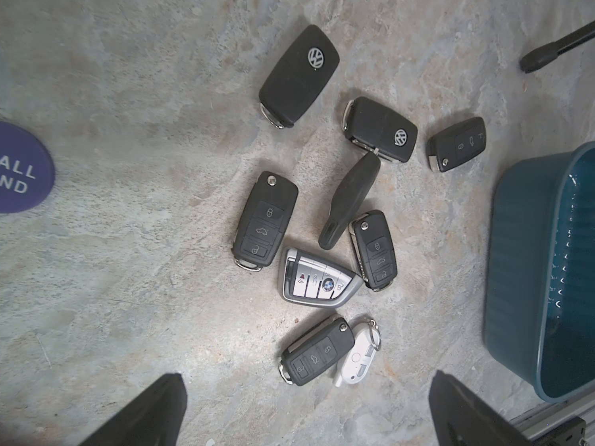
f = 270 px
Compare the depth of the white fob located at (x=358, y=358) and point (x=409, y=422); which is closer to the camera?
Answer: The closer one is the white fob located at (x=358, y=358).
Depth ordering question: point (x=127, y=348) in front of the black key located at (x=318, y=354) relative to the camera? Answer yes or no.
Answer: yes
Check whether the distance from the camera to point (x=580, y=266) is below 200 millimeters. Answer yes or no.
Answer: no
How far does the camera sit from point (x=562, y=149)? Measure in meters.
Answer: 0.305 meters or so.
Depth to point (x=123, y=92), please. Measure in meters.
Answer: About 0.169 meters.
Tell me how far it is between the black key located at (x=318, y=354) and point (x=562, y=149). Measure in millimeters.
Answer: Just about 362 millimeters.
